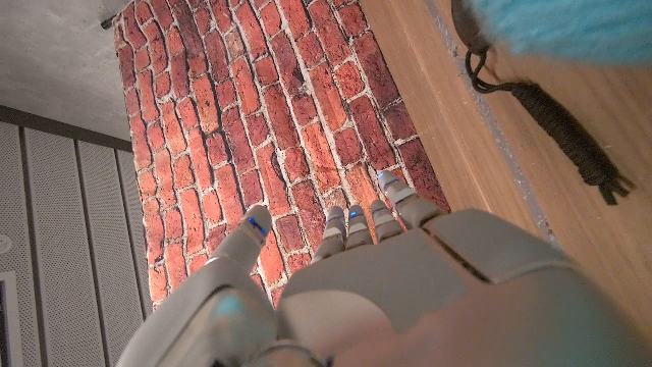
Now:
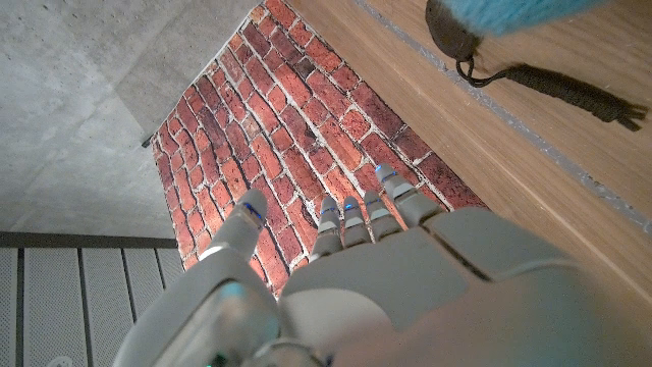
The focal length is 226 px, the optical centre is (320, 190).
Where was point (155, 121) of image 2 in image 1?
[120, 0]
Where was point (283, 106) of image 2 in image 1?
[276, 31]
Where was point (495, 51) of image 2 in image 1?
[512, 55]
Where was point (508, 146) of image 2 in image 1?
[487, 162]
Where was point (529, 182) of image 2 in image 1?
[492, 203]
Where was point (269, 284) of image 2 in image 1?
[223, 223]
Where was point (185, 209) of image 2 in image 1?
[146, 119]
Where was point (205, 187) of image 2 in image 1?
[171, 100]
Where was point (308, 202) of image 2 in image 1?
[279, 151]
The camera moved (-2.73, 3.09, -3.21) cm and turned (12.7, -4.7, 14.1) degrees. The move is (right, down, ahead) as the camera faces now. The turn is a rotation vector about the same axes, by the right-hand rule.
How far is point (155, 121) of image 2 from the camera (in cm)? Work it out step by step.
Match in image 1: (120, 0)
Lens distortion: small, but non-square pixels can throw off triangulation
Estimated depth ≈ 102.2 cm
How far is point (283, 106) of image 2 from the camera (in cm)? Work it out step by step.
Match in image 1: (276, 31)
Lens distortion: small, but non-square pixels can throw off triangulation
Estimated depth ≈ 78.6 cm
